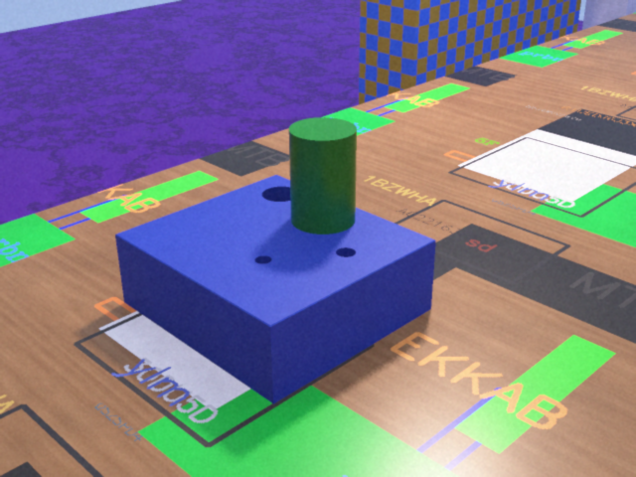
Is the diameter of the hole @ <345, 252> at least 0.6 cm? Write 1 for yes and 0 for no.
1
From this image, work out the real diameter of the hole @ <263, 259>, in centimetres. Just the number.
0.9
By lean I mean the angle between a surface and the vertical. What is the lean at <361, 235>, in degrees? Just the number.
90
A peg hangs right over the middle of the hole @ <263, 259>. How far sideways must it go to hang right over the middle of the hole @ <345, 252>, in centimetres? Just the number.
4.3
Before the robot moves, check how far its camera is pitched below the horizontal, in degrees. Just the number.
27
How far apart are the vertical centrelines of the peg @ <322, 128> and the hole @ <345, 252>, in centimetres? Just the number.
4.0
